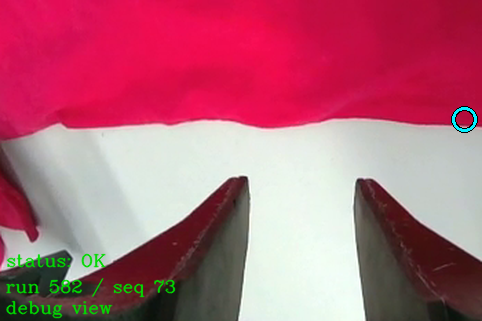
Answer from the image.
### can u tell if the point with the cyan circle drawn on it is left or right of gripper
right

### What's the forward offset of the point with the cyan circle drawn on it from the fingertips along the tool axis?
0.049 m

